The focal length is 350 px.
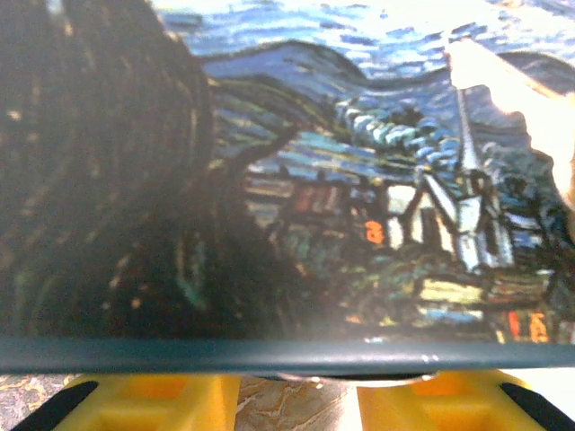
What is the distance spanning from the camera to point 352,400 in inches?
4.22

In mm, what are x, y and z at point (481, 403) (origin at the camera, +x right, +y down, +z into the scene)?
(31, 31, 57)

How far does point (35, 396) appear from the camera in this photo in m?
0.094

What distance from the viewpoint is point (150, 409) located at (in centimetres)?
5.7

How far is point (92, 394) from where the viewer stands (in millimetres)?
60

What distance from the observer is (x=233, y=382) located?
0.082 m

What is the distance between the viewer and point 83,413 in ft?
0.180

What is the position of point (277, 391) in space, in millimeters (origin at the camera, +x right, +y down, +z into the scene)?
(-4, 51, 102)

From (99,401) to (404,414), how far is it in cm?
5.0

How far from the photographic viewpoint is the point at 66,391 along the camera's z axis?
6.0 cm

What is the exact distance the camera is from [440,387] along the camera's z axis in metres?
0.068

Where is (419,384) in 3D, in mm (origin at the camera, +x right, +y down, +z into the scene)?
(25, 33, 68)

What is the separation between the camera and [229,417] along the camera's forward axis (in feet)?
0.262
